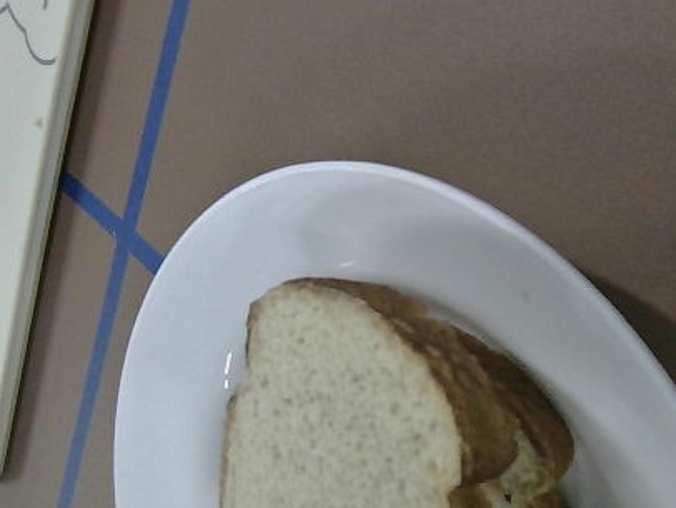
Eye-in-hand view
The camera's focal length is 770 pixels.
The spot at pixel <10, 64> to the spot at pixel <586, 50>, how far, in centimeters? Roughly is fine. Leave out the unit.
30

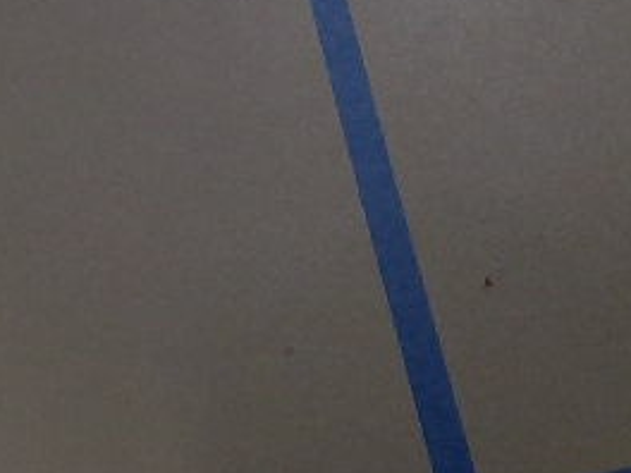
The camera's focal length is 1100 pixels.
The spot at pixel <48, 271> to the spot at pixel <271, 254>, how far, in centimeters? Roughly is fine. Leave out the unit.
6

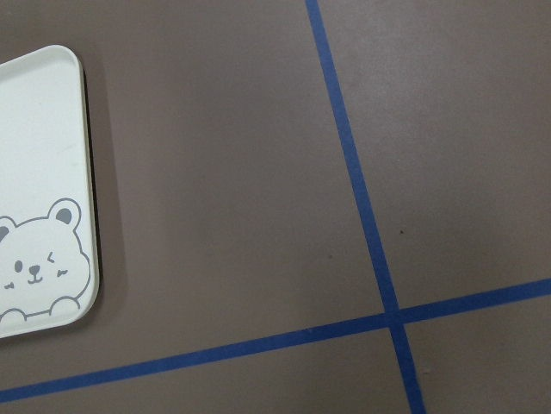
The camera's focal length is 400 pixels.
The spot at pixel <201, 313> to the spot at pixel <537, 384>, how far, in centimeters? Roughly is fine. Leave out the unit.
24

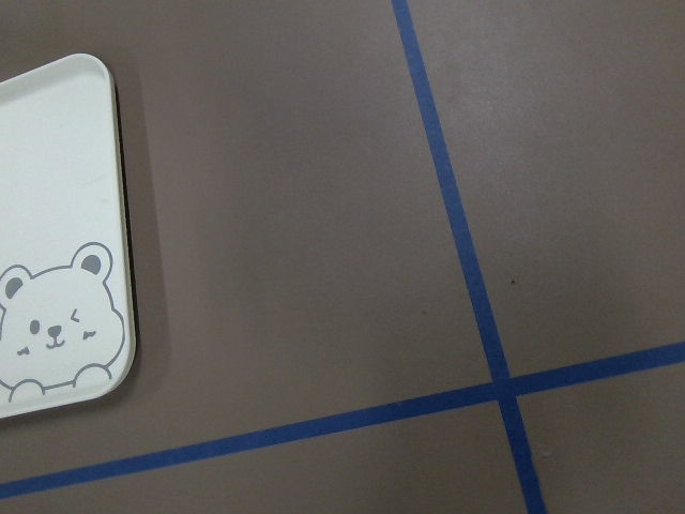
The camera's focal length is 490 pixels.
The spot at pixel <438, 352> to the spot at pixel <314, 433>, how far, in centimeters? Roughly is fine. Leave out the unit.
9

